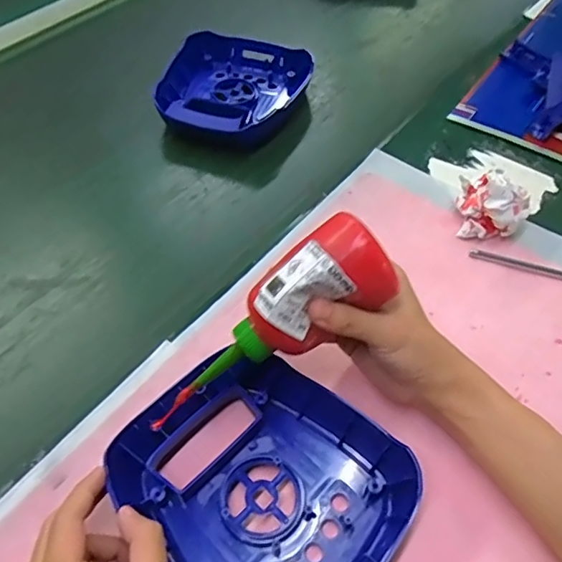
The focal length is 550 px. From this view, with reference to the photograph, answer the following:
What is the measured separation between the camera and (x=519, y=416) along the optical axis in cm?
36.5

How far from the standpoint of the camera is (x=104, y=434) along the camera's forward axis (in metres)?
0.40

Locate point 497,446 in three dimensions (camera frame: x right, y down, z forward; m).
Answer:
(0.142, 0.109, 0.360)

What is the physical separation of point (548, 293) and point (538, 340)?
52 millimetres

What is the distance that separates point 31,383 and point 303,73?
472 millimetres

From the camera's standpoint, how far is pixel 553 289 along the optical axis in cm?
49.3

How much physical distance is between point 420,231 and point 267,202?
16.6cm

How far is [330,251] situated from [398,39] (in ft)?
1.77

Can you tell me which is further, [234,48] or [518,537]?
[234,48]

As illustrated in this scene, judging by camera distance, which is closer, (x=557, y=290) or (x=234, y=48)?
(x=557, y=290)

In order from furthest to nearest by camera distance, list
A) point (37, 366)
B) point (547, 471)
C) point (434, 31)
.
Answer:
point (434, 31) → point (37, 366) → point (547, 471)

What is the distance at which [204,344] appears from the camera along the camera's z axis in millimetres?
455

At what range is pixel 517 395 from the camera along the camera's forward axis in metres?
0.43

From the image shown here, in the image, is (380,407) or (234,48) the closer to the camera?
(380,407)

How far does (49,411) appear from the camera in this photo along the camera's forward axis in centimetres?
46.4

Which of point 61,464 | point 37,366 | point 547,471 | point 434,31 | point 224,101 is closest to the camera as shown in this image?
point 547,471

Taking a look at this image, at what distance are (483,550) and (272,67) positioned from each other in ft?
1.94

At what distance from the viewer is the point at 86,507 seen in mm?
320

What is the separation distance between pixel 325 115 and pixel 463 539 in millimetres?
494

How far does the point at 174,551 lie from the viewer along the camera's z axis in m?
0.35

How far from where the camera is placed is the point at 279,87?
696 mm

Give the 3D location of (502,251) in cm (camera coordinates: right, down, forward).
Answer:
(20.9, -2.7, 51.6)

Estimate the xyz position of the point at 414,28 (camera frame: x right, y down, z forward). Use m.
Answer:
(0.190, -0.359, 0.778)
